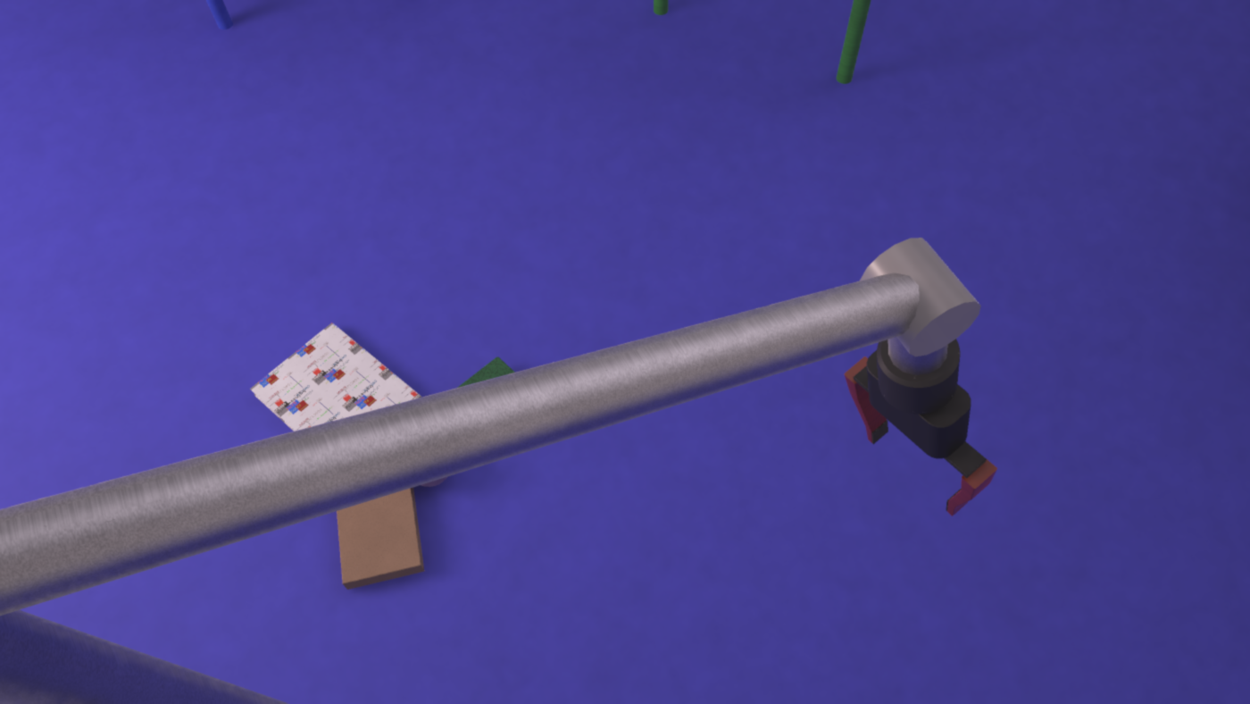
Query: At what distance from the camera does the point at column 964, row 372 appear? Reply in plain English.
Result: The point at column 964, row 372 sits about 1.31 meters away.
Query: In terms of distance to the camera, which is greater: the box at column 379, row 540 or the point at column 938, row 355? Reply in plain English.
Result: The box at column 379, row 540 is more distant.
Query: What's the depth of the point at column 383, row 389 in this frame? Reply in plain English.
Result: Depth: 1.29 meters.
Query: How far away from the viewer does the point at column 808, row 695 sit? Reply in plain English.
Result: Maybe 1.08 meters.
